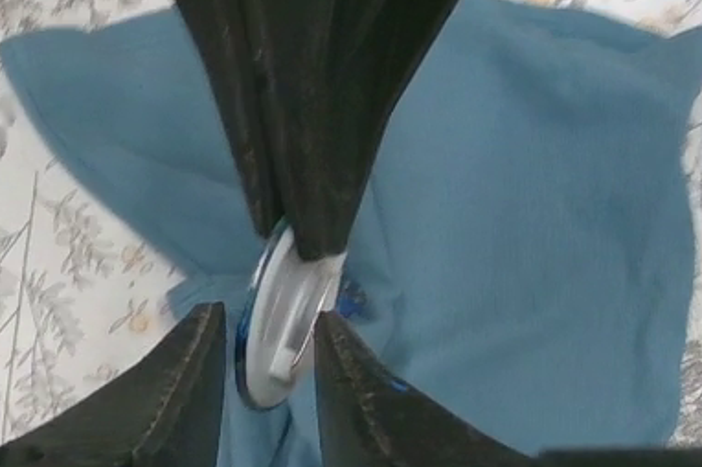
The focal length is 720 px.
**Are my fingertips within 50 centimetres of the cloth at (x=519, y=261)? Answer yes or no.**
yes

